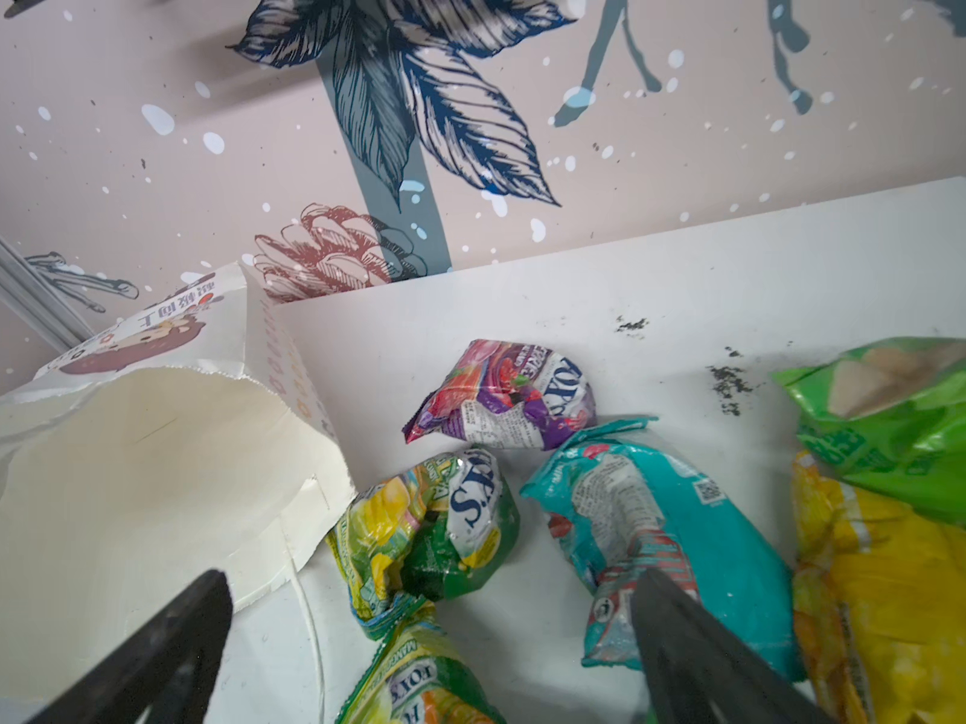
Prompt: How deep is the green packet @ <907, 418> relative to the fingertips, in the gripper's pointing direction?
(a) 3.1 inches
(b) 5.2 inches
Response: a

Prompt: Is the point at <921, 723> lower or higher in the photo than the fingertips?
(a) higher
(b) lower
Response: b

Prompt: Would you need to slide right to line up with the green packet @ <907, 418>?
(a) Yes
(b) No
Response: a

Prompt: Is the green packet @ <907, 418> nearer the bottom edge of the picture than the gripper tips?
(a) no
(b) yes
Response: a

